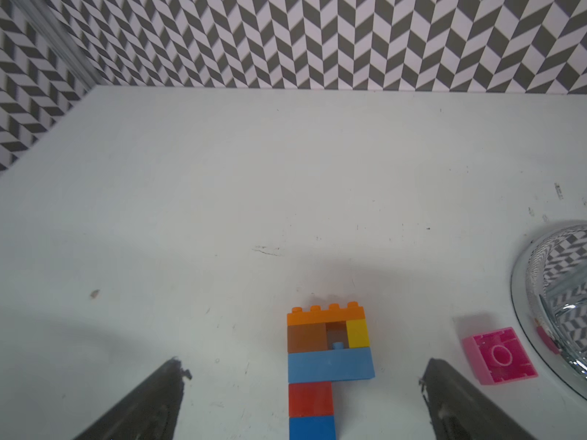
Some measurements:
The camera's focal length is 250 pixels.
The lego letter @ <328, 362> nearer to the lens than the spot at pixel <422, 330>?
Yes.
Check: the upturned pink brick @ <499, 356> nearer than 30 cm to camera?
Yes.
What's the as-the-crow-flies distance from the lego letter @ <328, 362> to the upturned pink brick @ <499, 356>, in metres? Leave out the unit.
0.126
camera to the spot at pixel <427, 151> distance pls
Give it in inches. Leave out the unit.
12.0
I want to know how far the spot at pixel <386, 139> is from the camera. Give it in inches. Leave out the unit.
12.8
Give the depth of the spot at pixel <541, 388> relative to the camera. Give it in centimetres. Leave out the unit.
17.5
